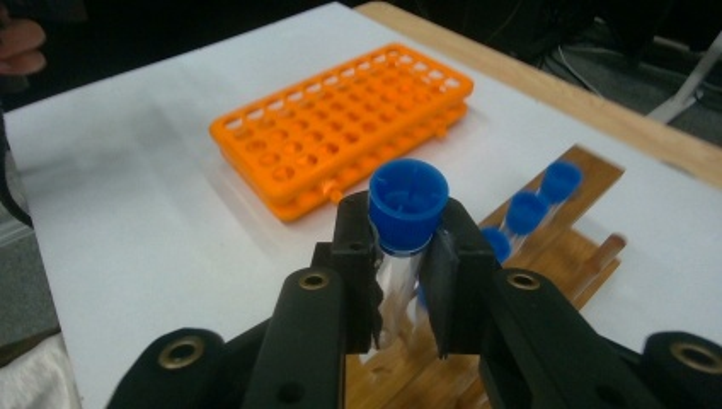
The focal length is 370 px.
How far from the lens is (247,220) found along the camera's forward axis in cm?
32.7

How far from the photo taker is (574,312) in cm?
6.1

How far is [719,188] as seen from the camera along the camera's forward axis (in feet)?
1.182

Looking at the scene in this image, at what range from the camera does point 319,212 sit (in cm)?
33.1

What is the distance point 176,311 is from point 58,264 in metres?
0.120

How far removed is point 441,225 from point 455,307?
2.0 centimetres

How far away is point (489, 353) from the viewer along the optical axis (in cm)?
7.3

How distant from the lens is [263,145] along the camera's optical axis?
1.069ft

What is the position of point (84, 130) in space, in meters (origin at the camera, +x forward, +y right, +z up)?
(0.424, -0.319, 0.085)

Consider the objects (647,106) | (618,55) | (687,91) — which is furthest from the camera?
(618,55)

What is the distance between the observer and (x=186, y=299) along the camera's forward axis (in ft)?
0.915

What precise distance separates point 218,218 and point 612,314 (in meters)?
0.319

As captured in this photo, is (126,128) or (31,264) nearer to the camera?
(126,128)

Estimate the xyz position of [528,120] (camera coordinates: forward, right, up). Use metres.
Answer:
(0.408, 0.186, 0.093)

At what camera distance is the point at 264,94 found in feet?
1.506

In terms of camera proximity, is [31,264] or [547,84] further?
[31,264]

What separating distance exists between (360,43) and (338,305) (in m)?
0.539

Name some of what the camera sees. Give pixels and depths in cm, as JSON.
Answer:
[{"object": "test tube", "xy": [401, 247], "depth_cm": 8.9}, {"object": "orange plastic rack", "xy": [341, 120], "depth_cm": 33.8}]
